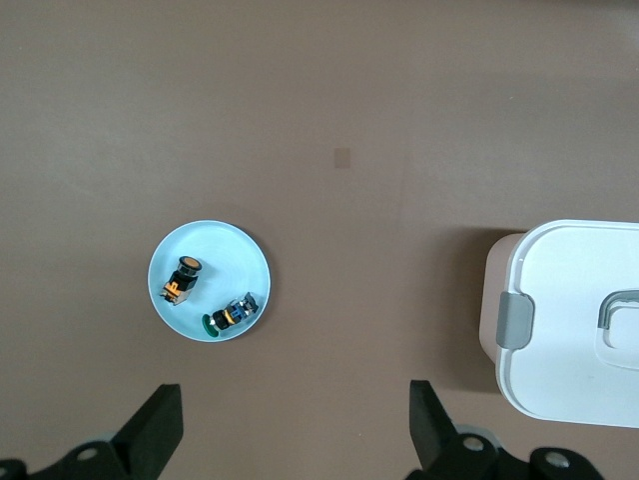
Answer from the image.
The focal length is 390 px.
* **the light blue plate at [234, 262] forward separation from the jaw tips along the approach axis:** 431 millimeters.
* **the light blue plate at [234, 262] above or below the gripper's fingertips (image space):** Above.
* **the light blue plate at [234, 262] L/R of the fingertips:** Left.
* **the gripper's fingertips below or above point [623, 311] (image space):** Below.
